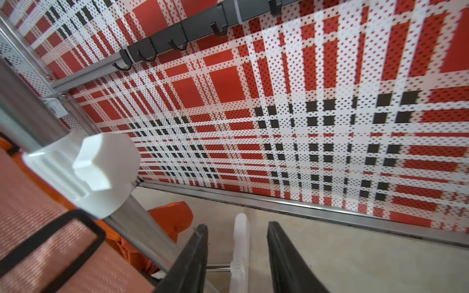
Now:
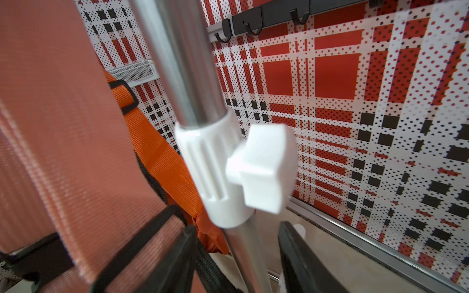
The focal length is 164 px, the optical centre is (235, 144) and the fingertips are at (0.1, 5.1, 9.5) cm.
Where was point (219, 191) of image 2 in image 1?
[79, 191]
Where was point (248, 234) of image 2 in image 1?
[130, 221]
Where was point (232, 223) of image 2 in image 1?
[106, 213]
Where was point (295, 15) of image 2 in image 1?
[173, 44]
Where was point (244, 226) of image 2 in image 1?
[122, 215]
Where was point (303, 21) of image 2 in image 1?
[183, 47]
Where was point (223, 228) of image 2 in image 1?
[103, 219]
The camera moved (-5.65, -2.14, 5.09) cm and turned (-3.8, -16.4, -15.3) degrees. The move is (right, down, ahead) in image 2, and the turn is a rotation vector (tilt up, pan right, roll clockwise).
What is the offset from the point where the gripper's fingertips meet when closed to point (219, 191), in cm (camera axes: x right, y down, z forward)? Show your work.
In image 1: (79, 191)
Lens distortion: small
Without the rotation = (79, 191) rotated by (3.8, 16.4, 15.3) degrees = (147, 143)
Parallax in x = 147 - 219 = -72 px
Pixels from centre = 147 - 235 = -88 px
Depth = (focal length * move right - pixels from centre * move ahead) / parallax = (164 * (-5.65) - (-88) * 5.09) / (-72) = (-926.6 - (-447.92)) / (-72) = -478.68 / (-72) = 6.6 cm
Right of the camera = (x - centre x) * depth / focal length = (219 - 235) * 6.6 / 164 = -0.6 cm
Down from the camera = (y - centre y) * depth / focal length = (191 - 144) * 6.6 / 164 = 1.9 cm
Offset = (right, down, depth) - fingertips = (-0.6, 1.9, 6.6) - (0.1, 5.1, 9.5) = (-0.7, -3.2, -2.9) cm
Is that point where the fingertips would close? no
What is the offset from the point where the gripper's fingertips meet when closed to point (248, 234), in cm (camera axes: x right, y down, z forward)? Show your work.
In image 1: (130, 221)
Lens distortion: small
Without the rotation = (130, 221) rotated by (3.8, 16.4, 15.3) degrees = (176, 179)
Parallax in x = 176 - 248 = -72 px
Pixels from centre = 176 - 235 = -59 px
Depth = (focal length * move right - pixels from centre * move ahead) / parallax = (164 * (-5.65) - (-59) * 5.09) / (-72) = (-926.6 - (-300.31)) / (-72) = -626.29 / (-72) = 8.7 cm
Right of the camera ≈ 0.7 cm
Down from the camera ≈ 4.5 cm
Offset = (right, down, depth) - fingertips = (0.7, 4.5, 8.7) - (0.1, 5.1, 9.5) = (0.6, -0.6, -0.8) cm
Is that point where the fingertips would close? yes
